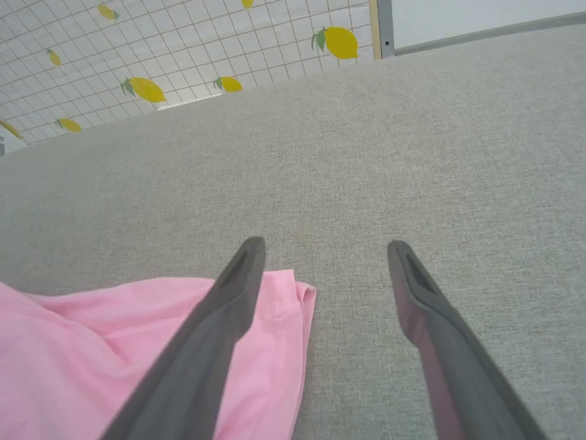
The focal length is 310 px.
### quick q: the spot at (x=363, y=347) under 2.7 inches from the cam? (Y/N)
N

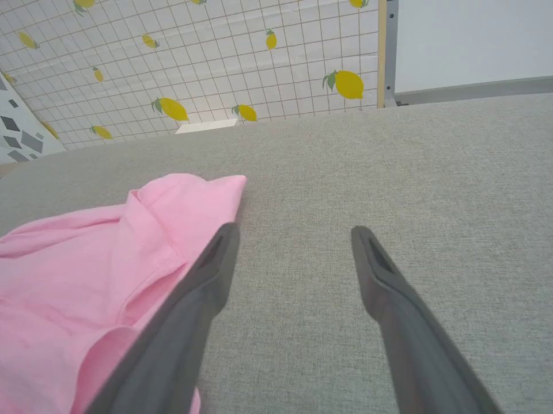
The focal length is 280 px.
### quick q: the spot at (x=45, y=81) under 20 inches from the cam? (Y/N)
N

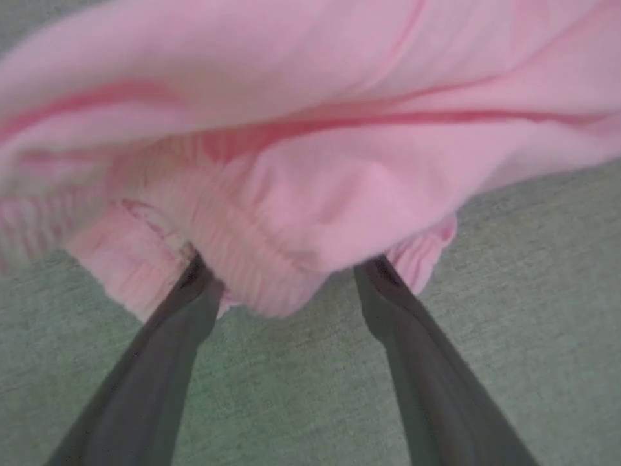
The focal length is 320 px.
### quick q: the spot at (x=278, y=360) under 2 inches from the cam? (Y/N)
N

